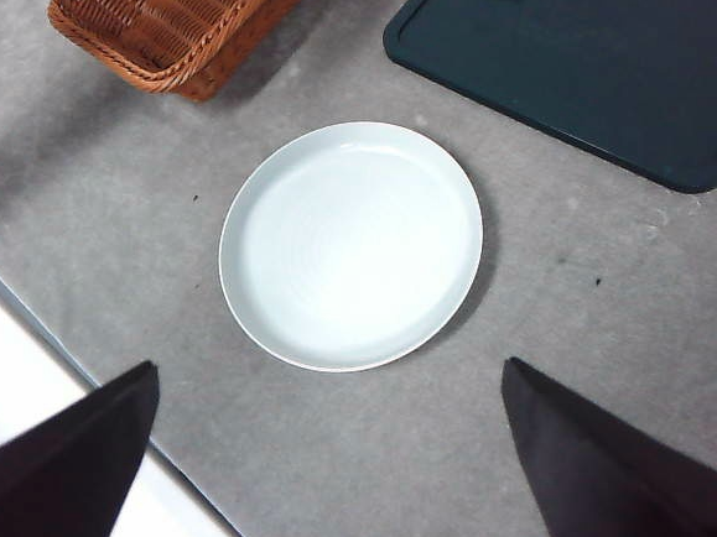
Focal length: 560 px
In reality, the white plate seen at (352,233) is 0.185 m wide.
The distance between the lens and the dark tray seen at (588,43) is 0.406 m.
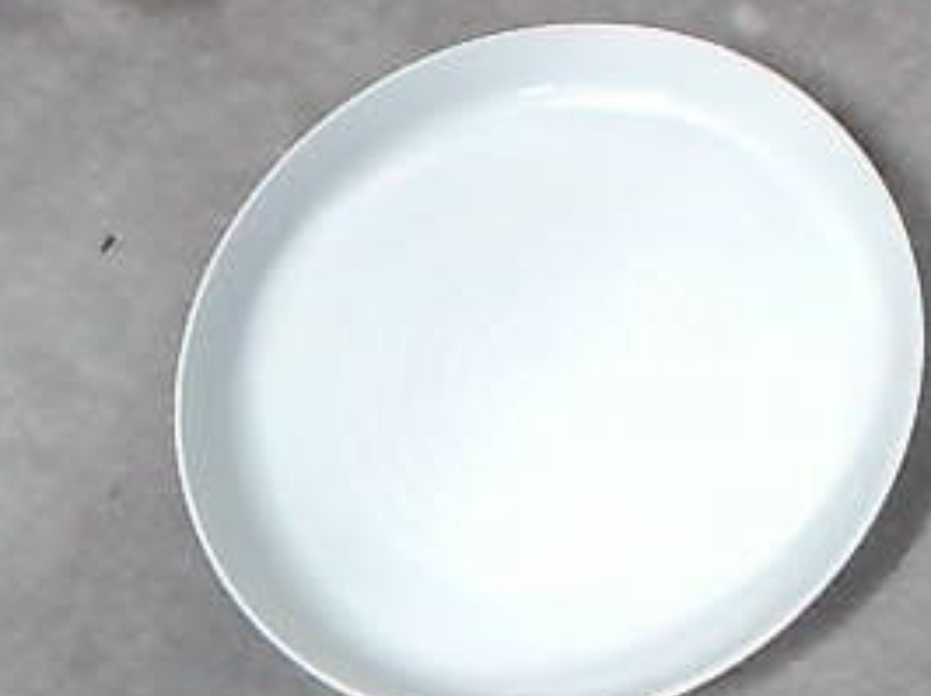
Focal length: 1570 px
The distance between the lens and the white plate seen at (551,382) is 0.392 m.
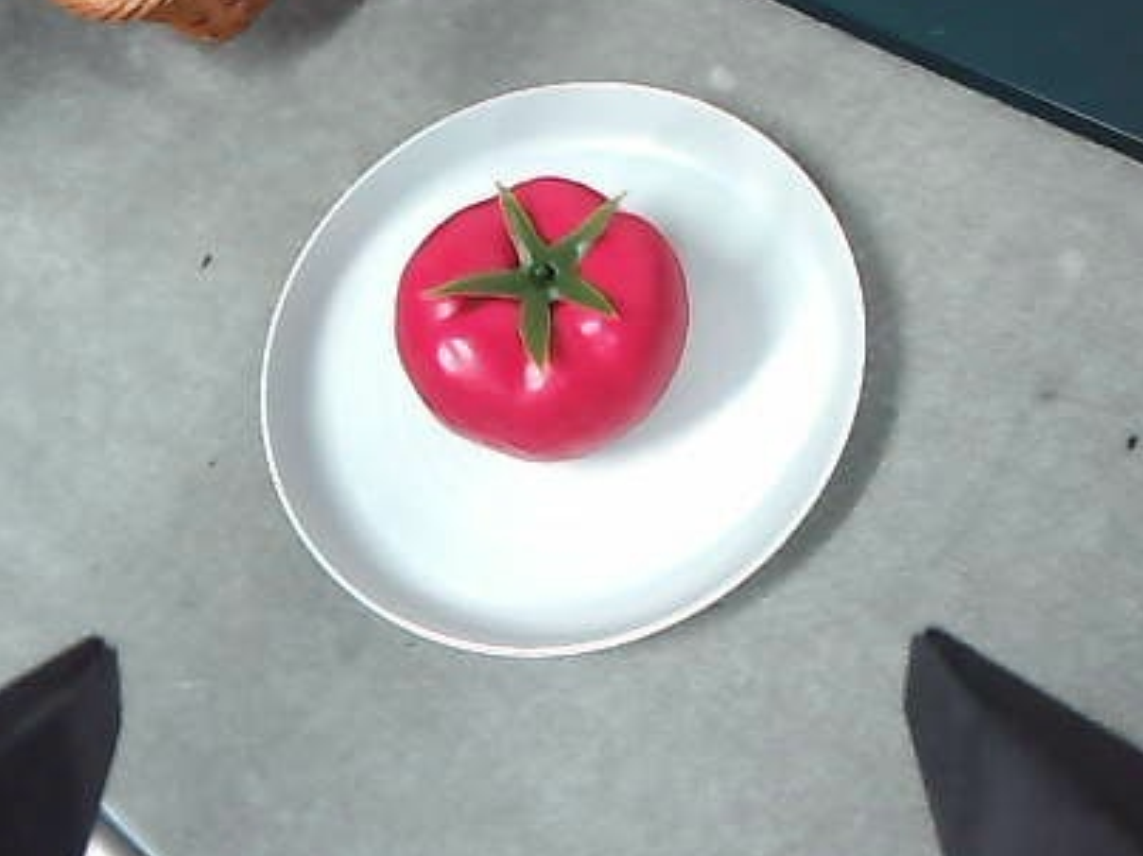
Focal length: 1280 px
The distance between the lens and the white plate seen at (494,554) is 0.377 m.
